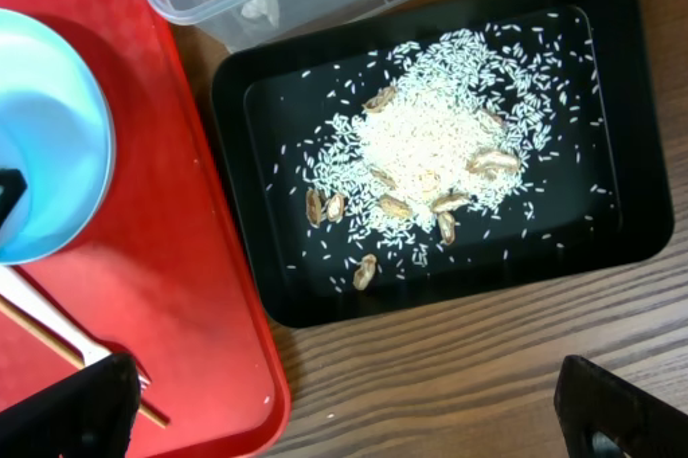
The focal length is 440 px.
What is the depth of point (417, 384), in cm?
33.1
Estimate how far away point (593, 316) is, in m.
0.32
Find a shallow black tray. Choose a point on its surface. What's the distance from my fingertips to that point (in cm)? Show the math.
Where the fingertips would meet: pixel (345, 375), depth ≈ 9.5 cm
Shallow black tray: pixel (272, 104), depth ≈ 31.7 cm
Forward = object depth − fingertip depth = 31.7 − 9.5 = 22.2 cm
Right of the fingertips ≈ -5.4 cm
Down from the fingertips ≈ -11.6 cm
Distance = √(forward² + right² + down²) = √(22.2² + (-5.4)² + (-11.6)²) = 25.6 cm
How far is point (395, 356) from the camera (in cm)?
33.0
